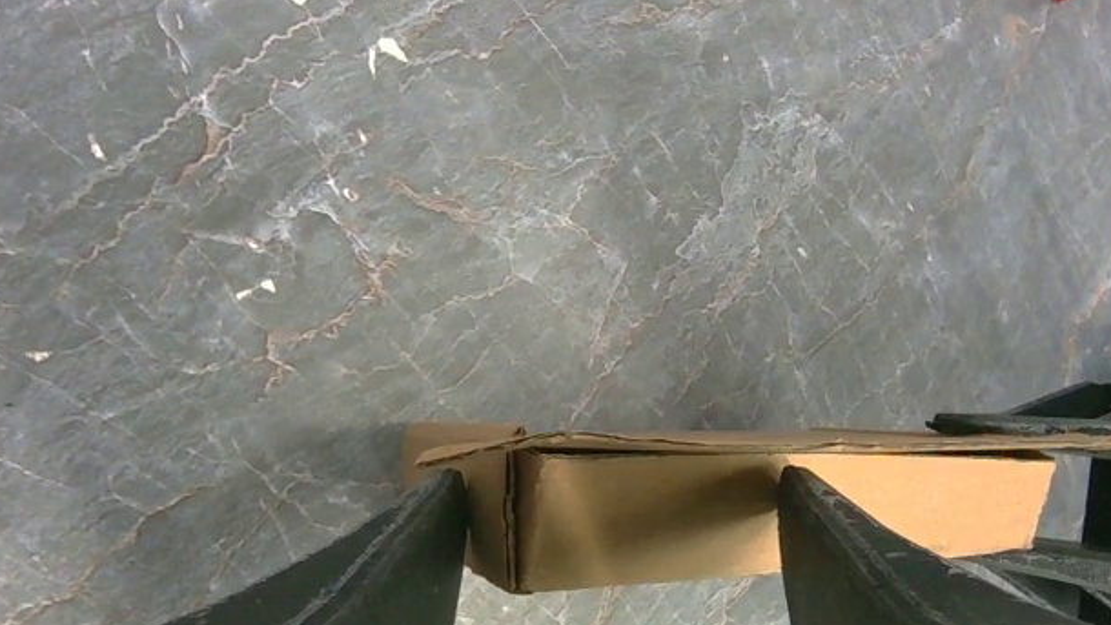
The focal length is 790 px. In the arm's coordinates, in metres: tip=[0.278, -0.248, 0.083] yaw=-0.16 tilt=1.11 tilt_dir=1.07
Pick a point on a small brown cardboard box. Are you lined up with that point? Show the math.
Small brown cardboard box: pixel (603, 507)
Going straight down, the gripper lands at: (619, 488)
Gap right in the picture ≈ -0.009 m
Gap up in the picture ≈ -0.003 m
Picture right, in the arm's axes = (cos(yaw), sin(yaw)) = (cos(-0.16), sin(-0.16)) = (0.987, -0.159)
Picture up, in the arm's axes = (-sin(yaw), cos(yaw)) = (0.159, 0.987)
Move = gap right × picture right + gap up × picture up = -0.009 × (0.987, -0.159) + (-0.003) × (0.159, 0.987) = (-0.009, -0.002) m
Target = tip + move = (0.278, -0.248) + (-0.009, -0.002) = (0.269, -0.250) m
Length of the move = √((-0.009)² + (-0.002)²) = 0.009 m
Lined up (within 0.02 m)? 0.009 < 0.02, so yes
